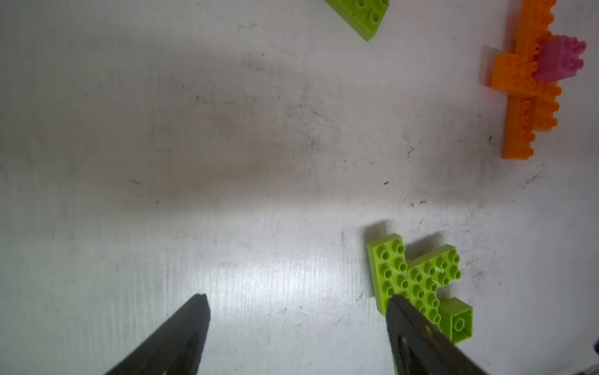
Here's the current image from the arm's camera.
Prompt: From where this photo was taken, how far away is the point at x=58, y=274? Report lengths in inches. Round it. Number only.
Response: 5

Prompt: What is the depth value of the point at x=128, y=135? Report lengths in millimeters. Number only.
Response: 134

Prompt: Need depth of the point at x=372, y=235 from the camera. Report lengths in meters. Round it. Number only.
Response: 0.20

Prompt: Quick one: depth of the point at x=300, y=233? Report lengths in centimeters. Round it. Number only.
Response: 18

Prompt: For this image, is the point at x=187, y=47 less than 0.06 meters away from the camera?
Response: No.

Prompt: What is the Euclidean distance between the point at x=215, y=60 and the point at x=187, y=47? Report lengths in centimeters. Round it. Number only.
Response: 2

